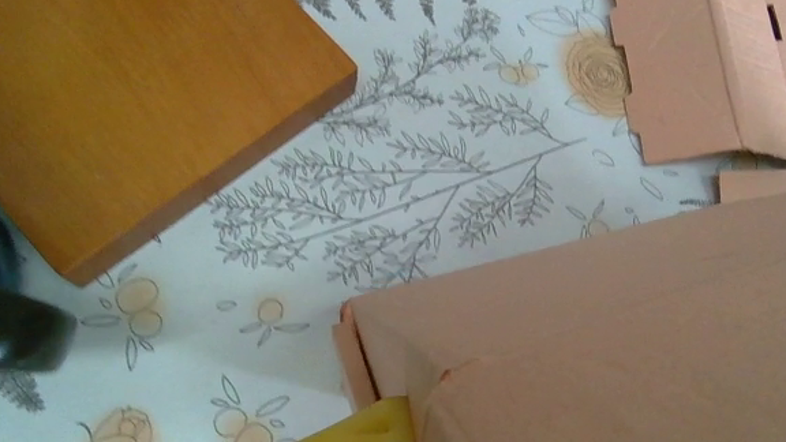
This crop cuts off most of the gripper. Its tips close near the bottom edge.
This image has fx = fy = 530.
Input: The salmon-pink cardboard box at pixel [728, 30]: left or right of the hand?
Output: right
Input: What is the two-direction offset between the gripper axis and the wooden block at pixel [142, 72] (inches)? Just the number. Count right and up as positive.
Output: -3.7, 1.6
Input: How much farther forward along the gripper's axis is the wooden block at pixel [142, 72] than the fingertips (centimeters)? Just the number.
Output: 11.4
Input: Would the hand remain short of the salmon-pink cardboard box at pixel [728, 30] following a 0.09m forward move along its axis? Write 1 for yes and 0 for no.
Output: 1
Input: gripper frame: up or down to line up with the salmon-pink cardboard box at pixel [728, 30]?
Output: up
